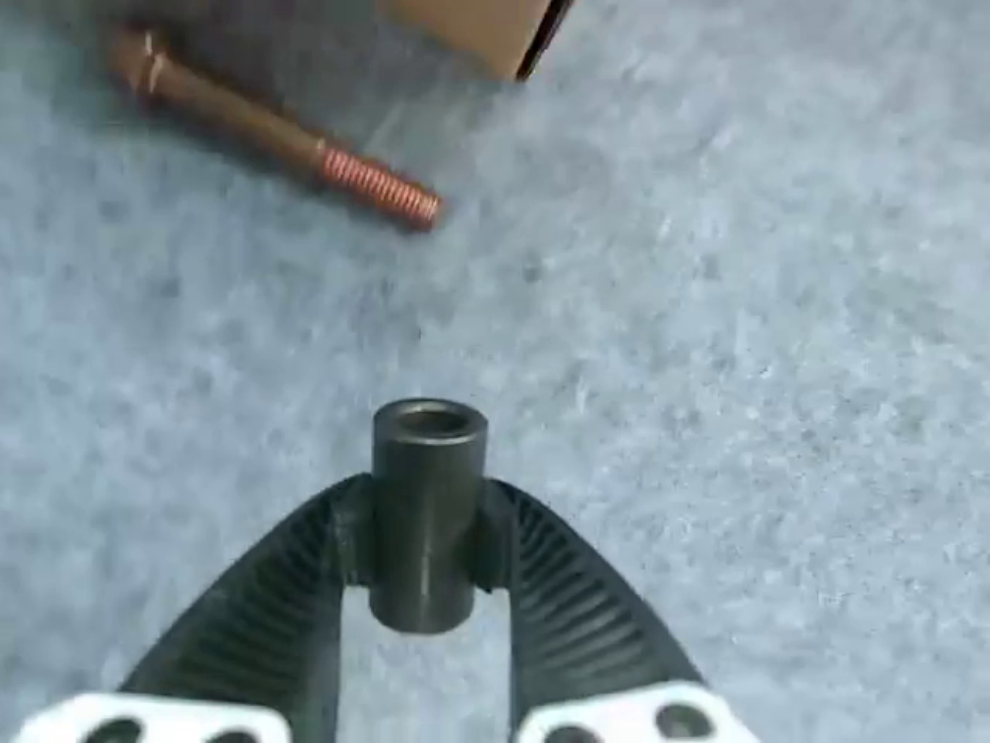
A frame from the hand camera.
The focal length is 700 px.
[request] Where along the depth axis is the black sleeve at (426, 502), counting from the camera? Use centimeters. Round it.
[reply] It's about 11 cm away.
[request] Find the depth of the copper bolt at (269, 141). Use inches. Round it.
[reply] 6 in from the camera.
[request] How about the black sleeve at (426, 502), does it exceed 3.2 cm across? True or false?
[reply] false
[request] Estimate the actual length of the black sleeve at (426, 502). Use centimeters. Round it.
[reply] It comes to about 4 cm.
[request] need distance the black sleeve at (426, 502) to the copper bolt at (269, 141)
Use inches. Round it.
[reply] About 3 in apart.
